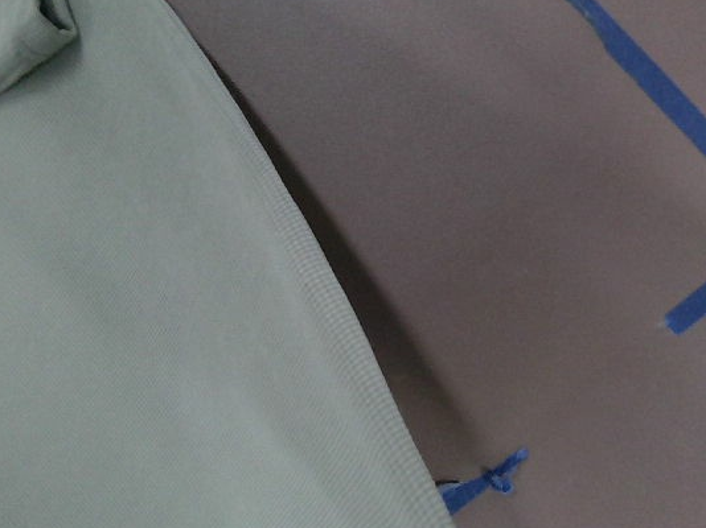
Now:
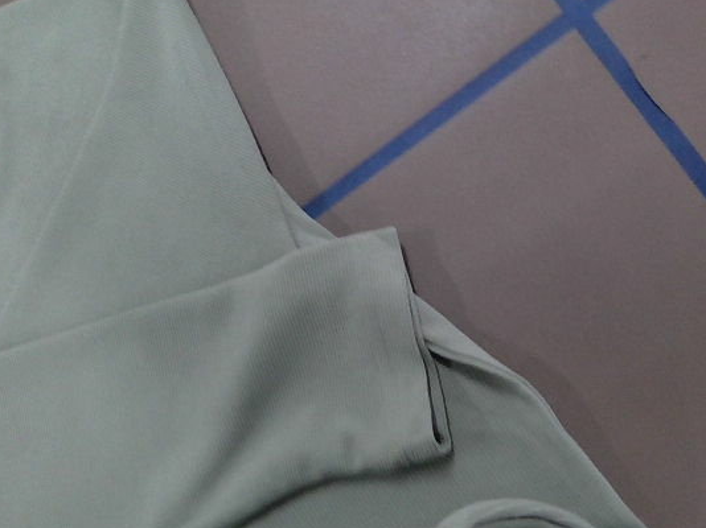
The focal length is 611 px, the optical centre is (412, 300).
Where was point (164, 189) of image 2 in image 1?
out of view
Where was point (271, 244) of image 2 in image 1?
out of view
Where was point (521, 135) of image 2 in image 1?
out of view
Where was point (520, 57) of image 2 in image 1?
out of view
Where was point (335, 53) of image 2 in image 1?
out of view
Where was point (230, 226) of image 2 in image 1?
out of view
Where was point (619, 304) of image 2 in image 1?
out of view
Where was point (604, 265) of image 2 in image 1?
out of view
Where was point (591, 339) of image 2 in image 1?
out of view
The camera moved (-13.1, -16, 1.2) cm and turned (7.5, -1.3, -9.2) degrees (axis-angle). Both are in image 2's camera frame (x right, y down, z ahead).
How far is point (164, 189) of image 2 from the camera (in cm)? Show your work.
Same point in image 1: out of view, so can't triangulate
Estimated depth ≈ 34.8 cm
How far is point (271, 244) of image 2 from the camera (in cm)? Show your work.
Same point in image 1: out of view, so can't triangulate
Estimated depth ≈ 33.2 cm
